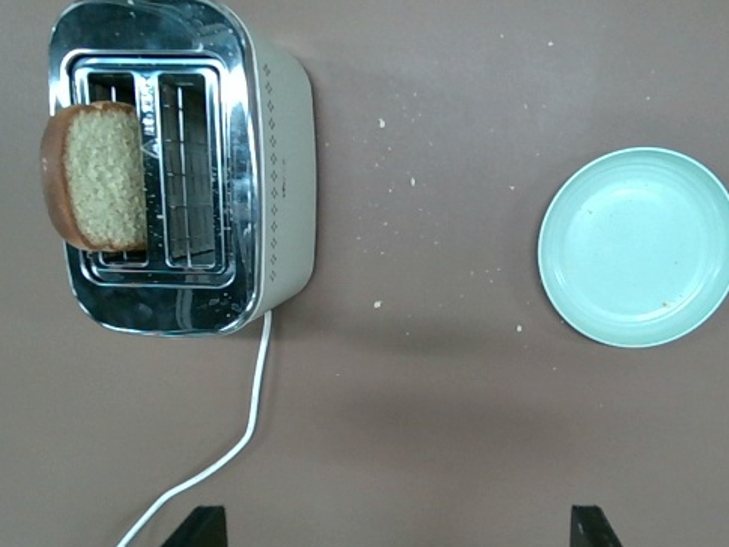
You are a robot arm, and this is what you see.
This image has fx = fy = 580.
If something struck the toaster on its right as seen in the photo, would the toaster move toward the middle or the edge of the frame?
the edge

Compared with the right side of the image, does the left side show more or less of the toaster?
more

